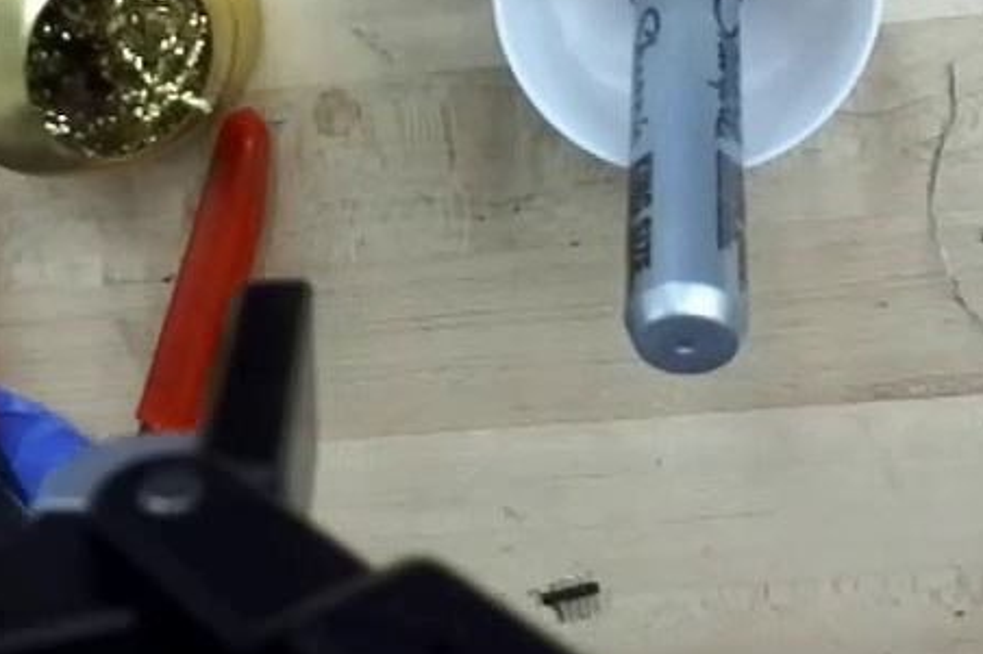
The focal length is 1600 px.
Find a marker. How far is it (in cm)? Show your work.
Location: (686, 211)
Endpoints: (631, 98), (738, 98)
Apparent size = 738 - 631 = 107 px
Actual size ≈ 1.9 cm
Depth = focal length * actual size / apparent size = 1600 * 1.9 / 107 = 28.4 cm
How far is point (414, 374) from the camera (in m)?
0.407
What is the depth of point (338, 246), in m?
0.403
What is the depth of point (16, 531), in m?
0.119
